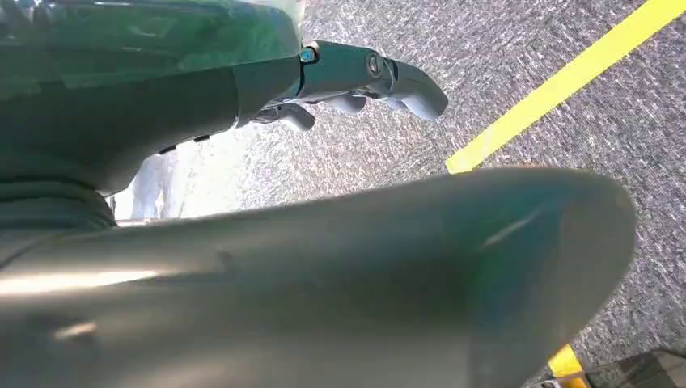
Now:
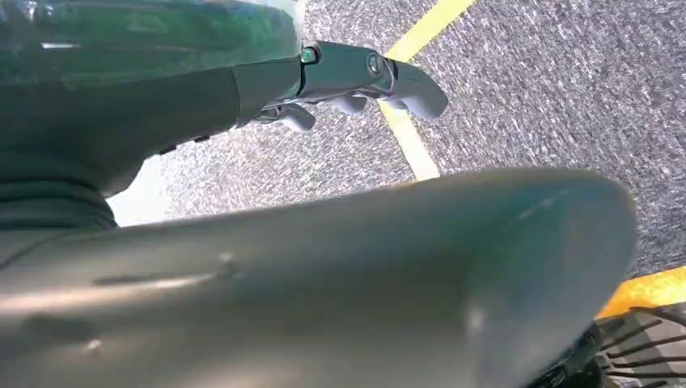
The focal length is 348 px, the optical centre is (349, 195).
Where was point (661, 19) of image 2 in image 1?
out of view
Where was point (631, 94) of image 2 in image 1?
out of view
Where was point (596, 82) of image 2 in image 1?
out of view
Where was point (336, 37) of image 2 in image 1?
[415, 125]
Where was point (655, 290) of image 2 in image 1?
out of view
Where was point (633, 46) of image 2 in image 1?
out of view
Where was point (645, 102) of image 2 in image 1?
out of view
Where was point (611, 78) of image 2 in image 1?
out of view
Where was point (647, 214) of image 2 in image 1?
out of view
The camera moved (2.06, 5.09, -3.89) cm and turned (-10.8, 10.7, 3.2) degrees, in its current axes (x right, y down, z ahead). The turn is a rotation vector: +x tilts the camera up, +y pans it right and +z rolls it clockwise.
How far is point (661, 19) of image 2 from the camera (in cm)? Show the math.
Match in image 1: out of view, so can't triangulate
Depth ~ 42.6 cm
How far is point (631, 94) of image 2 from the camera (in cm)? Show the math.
Match in image 1: out of view, so can't triangulate
Depth ~ 44.8 cm
